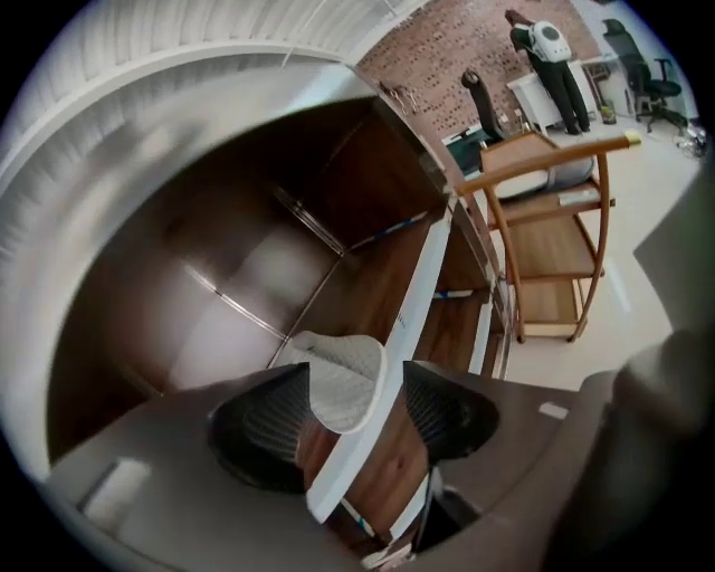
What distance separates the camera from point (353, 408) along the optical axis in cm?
14.2

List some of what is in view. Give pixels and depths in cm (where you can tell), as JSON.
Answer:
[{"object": "brown shelf", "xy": [370, 280], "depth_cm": 32.7}, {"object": "white slipper", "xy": [337, 377]}]

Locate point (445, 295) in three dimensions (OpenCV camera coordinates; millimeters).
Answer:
(284, 37, 516)

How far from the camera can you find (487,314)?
1.256 ft

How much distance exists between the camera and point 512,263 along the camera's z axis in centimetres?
31.7

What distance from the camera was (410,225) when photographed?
350 mm

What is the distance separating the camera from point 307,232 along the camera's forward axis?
0.543 meters

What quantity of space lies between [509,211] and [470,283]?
0.706 feet

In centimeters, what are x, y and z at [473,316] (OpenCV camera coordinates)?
(31.6, 9.0, 40.9)

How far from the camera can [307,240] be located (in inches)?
21.39

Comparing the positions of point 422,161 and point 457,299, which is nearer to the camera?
point 422,161

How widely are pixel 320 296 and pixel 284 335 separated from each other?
16.0 centimetres

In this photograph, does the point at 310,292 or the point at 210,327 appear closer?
the point at 210,327

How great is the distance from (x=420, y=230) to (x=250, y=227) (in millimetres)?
456

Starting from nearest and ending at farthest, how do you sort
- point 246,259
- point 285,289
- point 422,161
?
point 422,161 < point 246,259 < point 285,289

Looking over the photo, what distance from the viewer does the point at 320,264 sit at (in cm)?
56.6

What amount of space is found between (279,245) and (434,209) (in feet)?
1.428

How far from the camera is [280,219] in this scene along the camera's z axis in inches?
19.14
